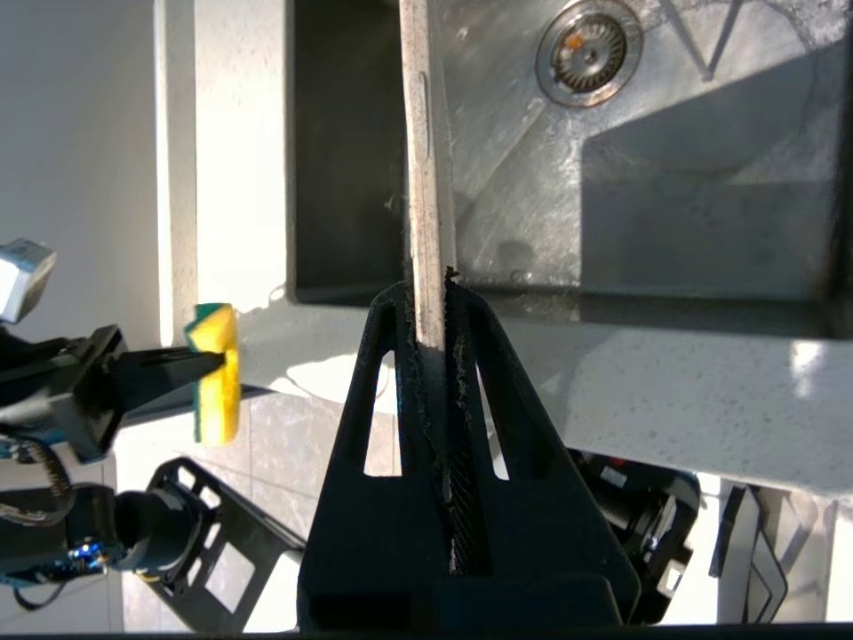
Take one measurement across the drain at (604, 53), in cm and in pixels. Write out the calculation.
Actual size ≈ 11.1 cm
Edges: (538, 53), (640, 53)
Apparent size = 640 − 538 = 102 px
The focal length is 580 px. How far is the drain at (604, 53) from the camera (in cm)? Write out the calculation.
Depth = focal length × actual size / apparent size = 580 × 11.1 / 102 = 63.1 cm
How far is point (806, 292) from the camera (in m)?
0.521
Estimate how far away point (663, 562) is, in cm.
103.0
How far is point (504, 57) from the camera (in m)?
0.689
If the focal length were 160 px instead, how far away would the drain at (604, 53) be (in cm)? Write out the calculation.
Depth = focal length × actual size / apparent size = 160 × 11.1 / 102 = 17.4 cm
